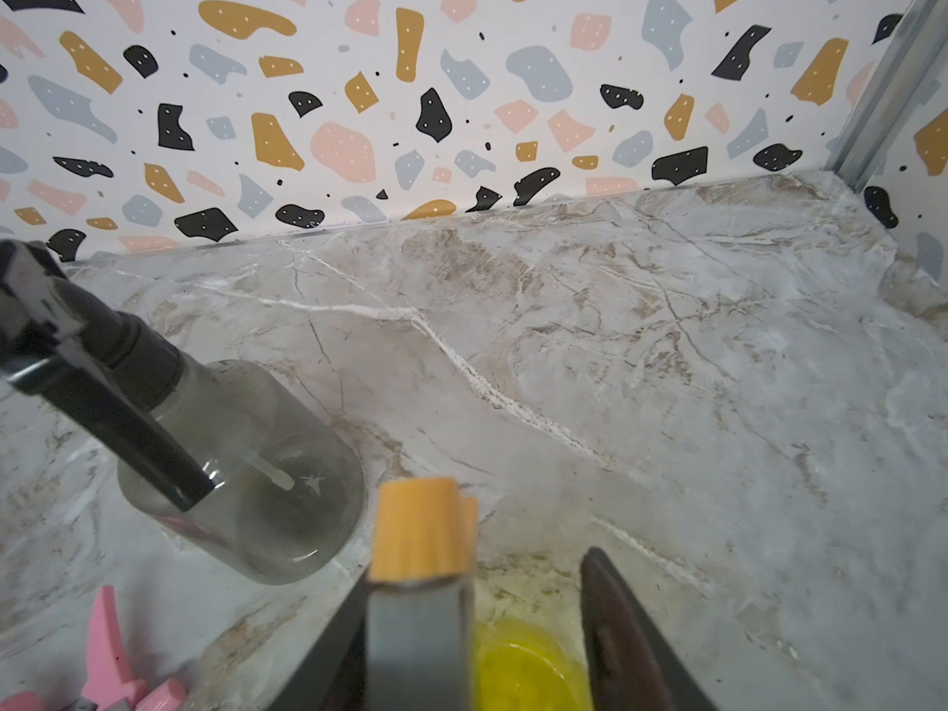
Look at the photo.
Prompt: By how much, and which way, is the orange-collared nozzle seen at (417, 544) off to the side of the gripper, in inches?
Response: 0.5 in to the left

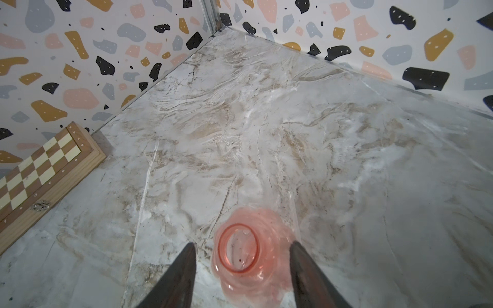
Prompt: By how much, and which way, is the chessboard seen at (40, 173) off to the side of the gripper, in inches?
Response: 14.8 in to the left

